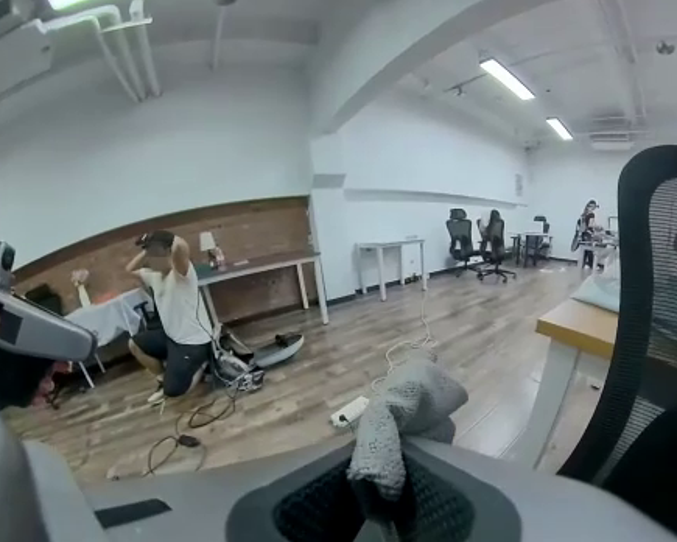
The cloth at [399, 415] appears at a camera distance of 0.1 m.
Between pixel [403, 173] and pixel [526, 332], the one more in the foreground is pixel [526, 332].
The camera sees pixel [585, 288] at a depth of 0.3 m.
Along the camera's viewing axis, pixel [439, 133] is 3.6 m out.
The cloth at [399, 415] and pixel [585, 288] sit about 0.5 m from each other.
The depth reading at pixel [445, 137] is 3.6 m.
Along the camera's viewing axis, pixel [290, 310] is 3.0 m out.
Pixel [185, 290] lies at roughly 1.5 m from the camera.
